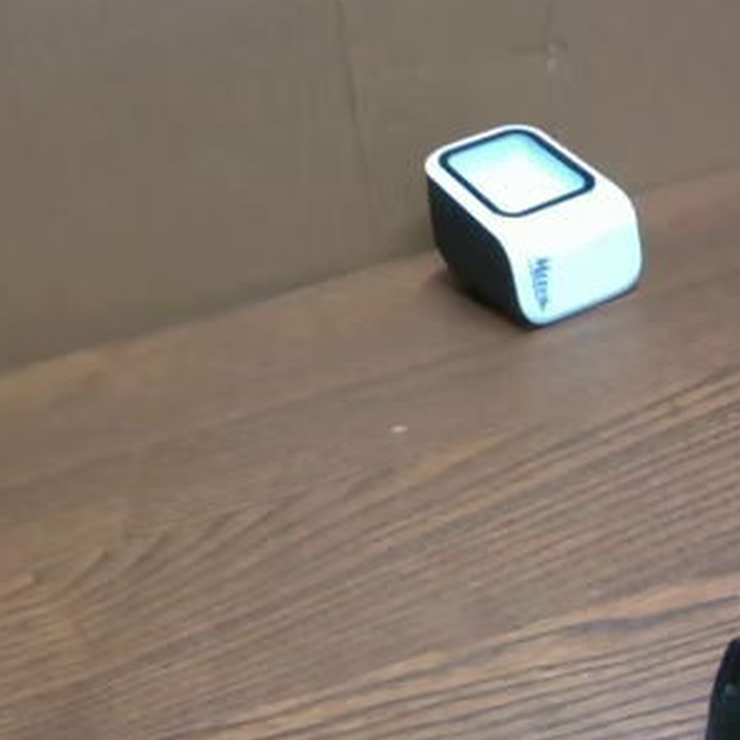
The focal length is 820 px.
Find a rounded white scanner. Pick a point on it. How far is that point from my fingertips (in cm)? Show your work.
Where the fingertips would meet: at (263, 682), depth ≈ 9.5 cm
Rounded white scanner: at (536, 226), depth ≈ 47.4 cm
Forward = object depth - fingertip depth = 47.4 - 9.5 = 37.9 cm
Right of the fingertips ≈ 15.6 cm
Down from the fingertips ≈ -13.2 cm
Total distance = √(forward² + right² + down²) = √(37.9² + 15.6² + (-13.2)²) = 43.1 cm
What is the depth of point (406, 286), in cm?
58.6
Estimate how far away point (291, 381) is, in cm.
50.7
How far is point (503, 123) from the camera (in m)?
0.602
